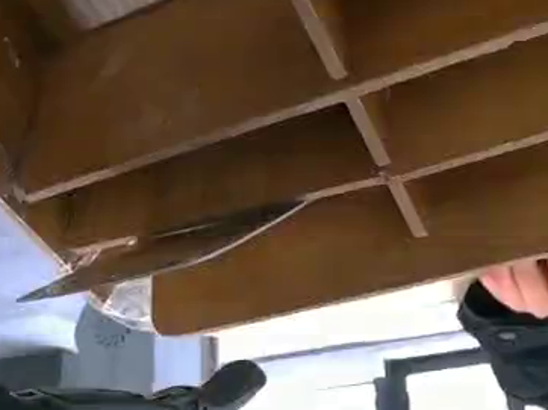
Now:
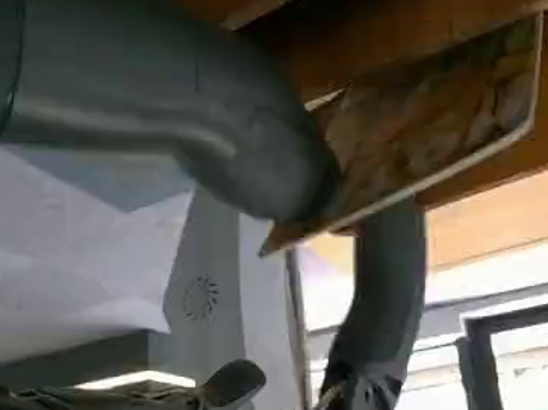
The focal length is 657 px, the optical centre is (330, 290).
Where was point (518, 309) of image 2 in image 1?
[434, 353]
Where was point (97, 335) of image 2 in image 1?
[10, 349]
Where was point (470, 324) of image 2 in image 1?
[388, 365]
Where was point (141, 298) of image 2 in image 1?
[54, 319]
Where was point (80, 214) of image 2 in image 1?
[0, 230]
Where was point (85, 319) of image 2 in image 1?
out of view
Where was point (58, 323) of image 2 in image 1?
out of view
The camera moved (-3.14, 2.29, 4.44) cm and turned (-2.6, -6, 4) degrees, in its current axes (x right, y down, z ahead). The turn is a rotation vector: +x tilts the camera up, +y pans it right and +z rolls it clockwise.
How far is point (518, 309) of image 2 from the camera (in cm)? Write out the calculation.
Same point in image 1: (434, 353)
Lens distortion: small
With the camera's turn undone = (434, 353) rotated by (2.6, 6, -4) degrees = (509, 314)
Shift in x = 509 − 518 = -9 px, too small to triangulate
Depth by eye ≈ 339.1 cm
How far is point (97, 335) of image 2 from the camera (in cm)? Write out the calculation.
Same point in image 1: (10, 349)
Lens distortion: small
With the camera's turn undone = (10, 349) rotated by (2.6, 6, -4) degrees = (96, 336)
Shift in x = 96 − 97 = -1 px, too small to triangulate
Depth by eye ≈ 327.8 cm
